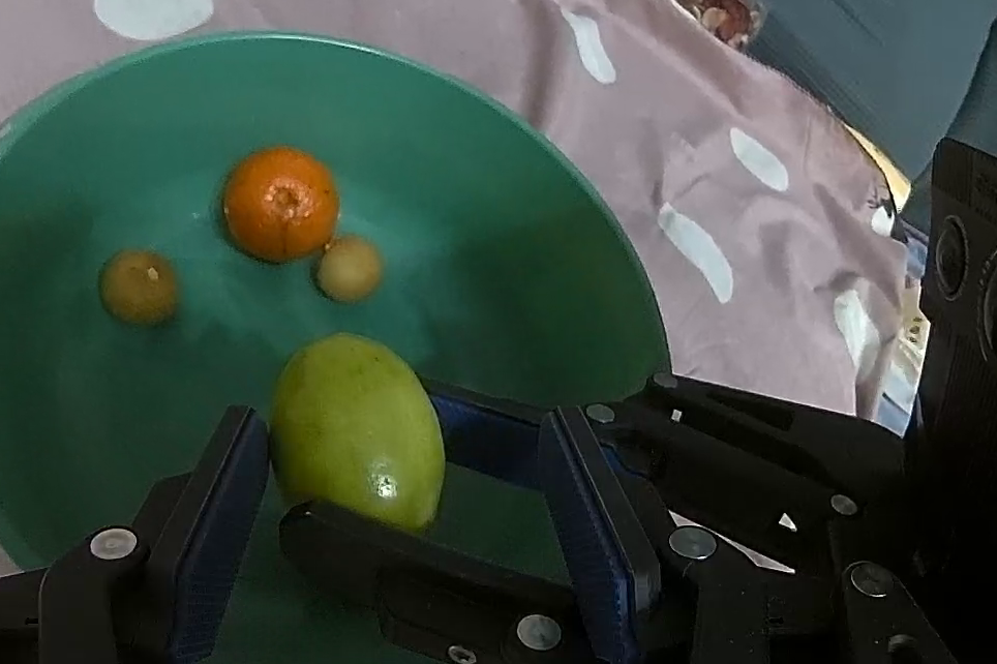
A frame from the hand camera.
[request] How far away does the orange at (279, 195) sit from the point where this was shot? Use inches. A rough figure will do.
[reply] 9 in
[request] What depth does the camera see the small green fruit at (354, 419) at? Use inches. A rough figure will do.
[reply] 4 in
[request] narrower than 1.1 in, the orange at (279, 195)? Yes or no?
[reply] no
[request] How far would I have to move to get from the small green fruit at (354, 419) to the orange at (279, 195) in a straight line? Use inches. A rough figure will do.
[reply] 5 in
